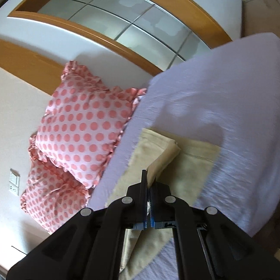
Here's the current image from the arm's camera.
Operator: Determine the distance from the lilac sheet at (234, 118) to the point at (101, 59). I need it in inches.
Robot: Approx. 27.2 inches.
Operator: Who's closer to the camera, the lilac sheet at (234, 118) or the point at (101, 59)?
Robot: The lilac sheet at (234, 118).
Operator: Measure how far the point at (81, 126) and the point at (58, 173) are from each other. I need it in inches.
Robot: Approx. 13.1 inches.
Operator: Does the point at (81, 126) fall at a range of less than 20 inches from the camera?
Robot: Yep.
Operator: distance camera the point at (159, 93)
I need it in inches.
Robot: Approx. 13.1 inches.
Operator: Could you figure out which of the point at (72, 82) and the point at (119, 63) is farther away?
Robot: The point at (119, 63).
